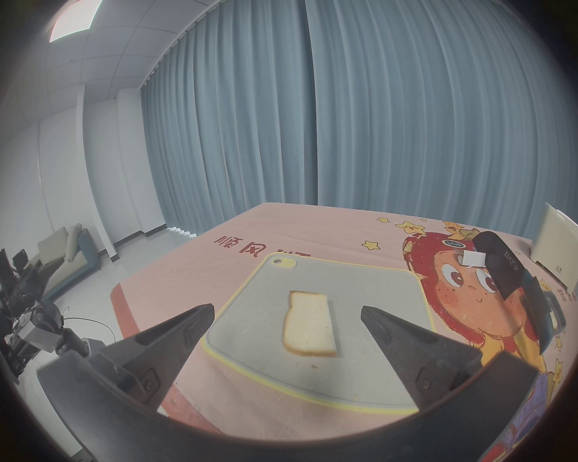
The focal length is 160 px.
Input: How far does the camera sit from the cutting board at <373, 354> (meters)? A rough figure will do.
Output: roughly 0.11 meters
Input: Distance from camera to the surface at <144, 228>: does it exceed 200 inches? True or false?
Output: false
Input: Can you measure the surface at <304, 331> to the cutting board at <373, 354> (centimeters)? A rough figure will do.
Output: roughly 7 centimeters
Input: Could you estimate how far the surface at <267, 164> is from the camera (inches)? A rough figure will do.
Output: roughly 45 inches
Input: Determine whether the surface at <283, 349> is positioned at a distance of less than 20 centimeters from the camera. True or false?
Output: true
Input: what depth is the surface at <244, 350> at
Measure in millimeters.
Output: roughly 132 millimeters
